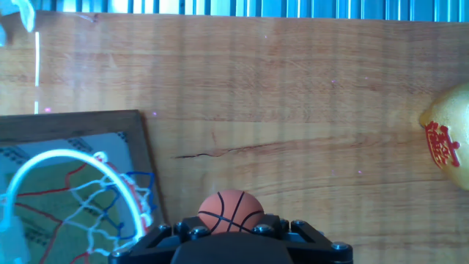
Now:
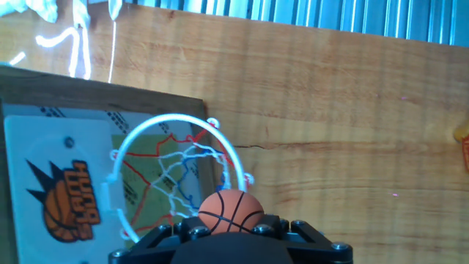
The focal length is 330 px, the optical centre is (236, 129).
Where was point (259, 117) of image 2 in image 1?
[204, 123]
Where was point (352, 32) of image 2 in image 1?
[298, 18]
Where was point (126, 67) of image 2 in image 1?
[51, 82]
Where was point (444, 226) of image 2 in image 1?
[414, 221]
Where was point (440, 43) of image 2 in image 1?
[399, 20]
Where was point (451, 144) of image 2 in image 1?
[416, 132]
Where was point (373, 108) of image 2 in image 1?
[328, 100]
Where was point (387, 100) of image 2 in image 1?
[343, 90]
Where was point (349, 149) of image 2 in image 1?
[305, 147]
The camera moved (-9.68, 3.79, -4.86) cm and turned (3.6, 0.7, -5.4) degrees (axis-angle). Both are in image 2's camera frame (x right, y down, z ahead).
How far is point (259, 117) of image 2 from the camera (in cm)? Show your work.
In image 1: (204, 123)
Lens distortion: small
Corrected for the turn = (204, 123) rotated by (-3.6, -0.7, 5.4) degrees = (200, 141)
Parallax in x = 200 - 259 = -59 px
Pixels from centre = 200 - 236 = -36 px
Depth = (focal length * move right - pixels from centre * move ahead) / parallax = (330 * (-9.68) - (-36) * (-4.86)) / (-59) = (-3194.4 - 174.96) / (-59) = -3369.36 / (-59) = 57.1 cm
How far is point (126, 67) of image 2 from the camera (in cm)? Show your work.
In image 1: (51, 82)
Lens distortion: small
Corrected for the turn = (51, 82) rotated by (-3.6, -0.7, 5.4) degrees = (52, 85)
Parallax in x = 52 - 126 = -74 px
Pixels from centre = 52 - 236 = -184 px
Depth = (focal length * move right - pixels from centre * move ahead) / parallax = (330 * (-9.68) - (-184) * (-4.86)) / (-74) = (-3194.4 - 894.24) / (-74) = -4088.64 / (-74) = 55.3 cm
